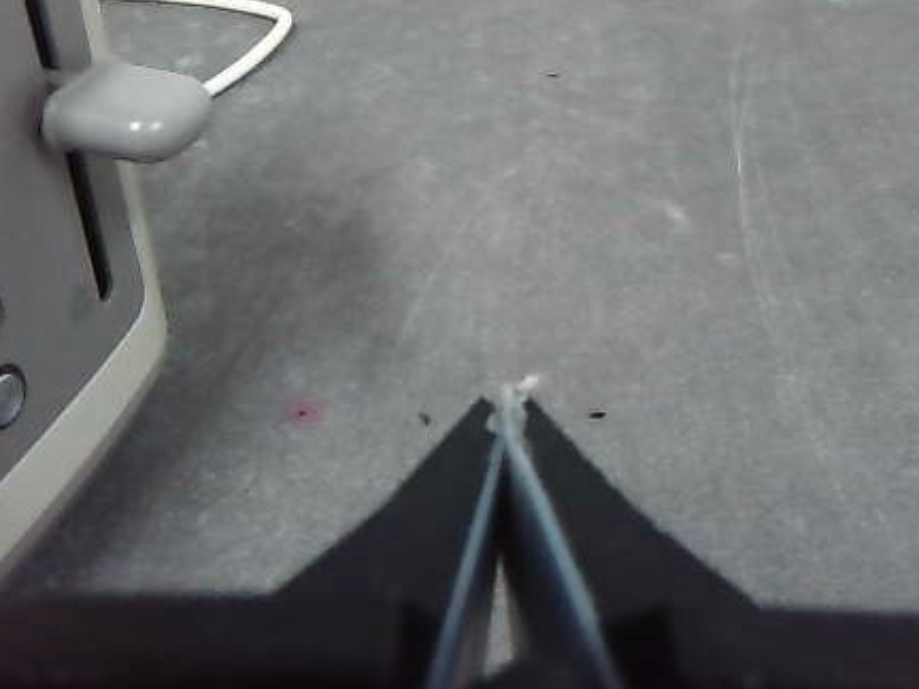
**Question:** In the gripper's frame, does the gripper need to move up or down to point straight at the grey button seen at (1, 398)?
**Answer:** Go down.

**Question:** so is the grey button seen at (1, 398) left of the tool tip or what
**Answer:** yes

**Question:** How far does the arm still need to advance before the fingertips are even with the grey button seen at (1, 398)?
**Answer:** It's 6.3 cm.

